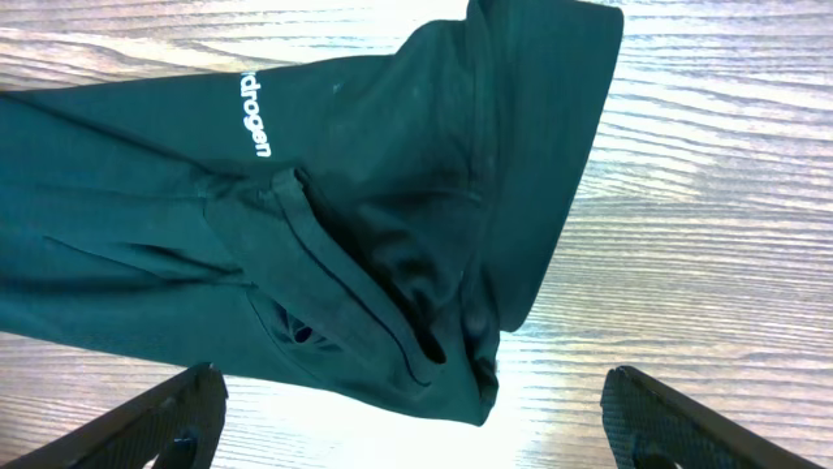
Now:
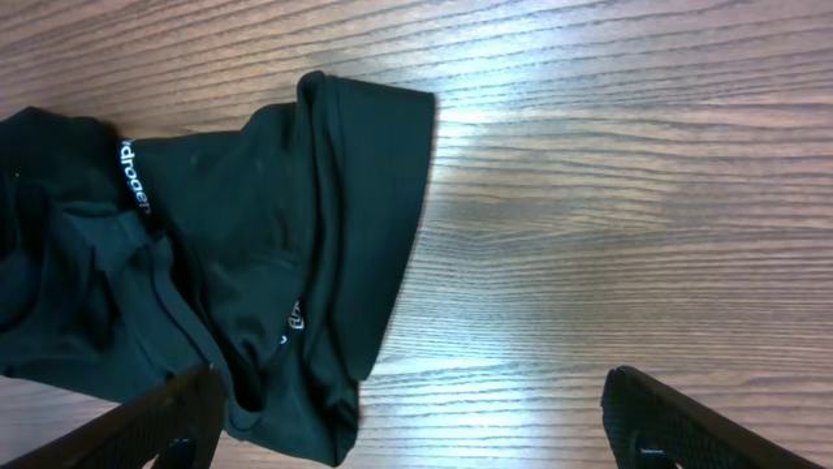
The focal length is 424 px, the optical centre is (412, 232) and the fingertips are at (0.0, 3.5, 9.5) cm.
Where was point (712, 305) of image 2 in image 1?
[726, 280]
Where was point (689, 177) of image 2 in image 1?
[725, 151]
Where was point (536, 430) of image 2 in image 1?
[541, 392]
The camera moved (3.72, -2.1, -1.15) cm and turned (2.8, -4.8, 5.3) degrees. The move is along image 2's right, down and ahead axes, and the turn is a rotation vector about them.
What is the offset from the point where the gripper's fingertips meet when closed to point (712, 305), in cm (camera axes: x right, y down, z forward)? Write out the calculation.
Match in image 1: (726, 280)
Lens distortion: small
Corrected for the turn = (726, 280) rotated by (-2.8, 4.8, -5.3) degrees = (791, 272)
Shift in x = 791 - 712 = 79 px
Pixels from centre = 791 - 412 = 379 px
Depth = (focal length * move right - pixels from centre * move ahead) / shift = (424 * 3.72 - 379 * (-1.15)) / 79 = (1577.28 - (-435.85)) / 79 = 2013.13 / 79 = 25.5 cm
Right of the camera ~ 18.3 cm
Down from the camera ~ 4.5 cm
Offset = (right, down, depth) - fingertips = (18.3, 4.5, 25.5) - (0.0, 3.5, 9.5) = (18.3, 1.0, 16.0) cm
Between the fingers? no
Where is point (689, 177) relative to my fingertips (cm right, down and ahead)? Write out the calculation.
Match in image 1: (725, 151)
Lens distortion: small
Corrected for the turn = (725, 151) rotated by (-2.8, 4.8, -5.3) degrees = (771, 136)
Shift in x = 771 - 689 = 82 px
Pixels from centre = 771 - 412 = 359 px
Depth = (focal length * move right - pixels from centre * move ahead) / shift = (424 * 3.72 - 359 * (-1.15)) / 82 = (1577.28 - (-412.85)) / 82 = 1990.13 / 82 = 24.3 cm
Right of the camera = (x - centre x) * depth / focal length = (689 - 412) * 24.3 / 424 = 15.9 cm
Down from the camera = (y - centre y) * depth / focal length = (177 - 232) * 24.3 / 424 = -3.2 cm
Offset = (right, down, depth) - fingertips = (15.9, -3.2, 24.3) - (0.0, 3.5, 9.5) = (15.9, -6.7, 14.8) cm
Between the fingers? no
